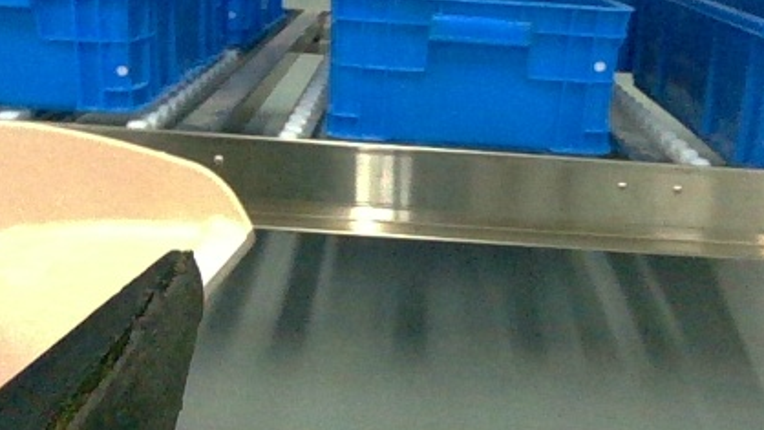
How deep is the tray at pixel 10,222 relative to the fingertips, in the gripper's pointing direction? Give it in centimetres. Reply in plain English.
19.6 centimeters or so.
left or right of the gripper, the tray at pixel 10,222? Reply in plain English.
My answer: left.
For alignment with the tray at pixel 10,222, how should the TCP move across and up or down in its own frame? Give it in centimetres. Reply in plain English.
The gripper should go 19.9 centimeters to the left and 14.3 centimeters down.
